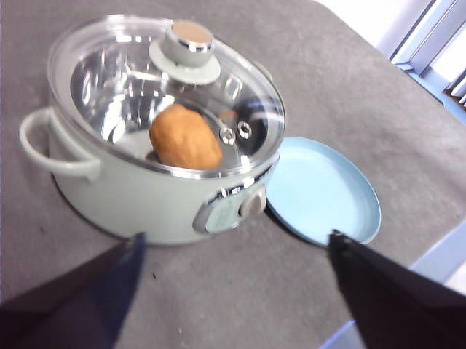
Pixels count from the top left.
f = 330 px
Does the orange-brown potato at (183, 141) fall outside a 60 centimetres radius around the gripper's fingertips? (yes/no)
no
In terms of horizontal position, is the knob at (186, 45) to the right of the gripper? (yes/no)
no
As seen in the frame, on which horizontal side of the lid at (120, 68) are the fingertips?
right
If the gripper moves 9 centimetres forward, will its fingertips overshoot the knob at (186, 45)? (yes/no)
no
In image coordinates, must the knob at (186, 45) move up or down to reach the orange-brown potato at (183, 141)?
down
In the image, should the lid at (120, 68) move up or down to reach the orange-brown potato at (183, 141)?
down
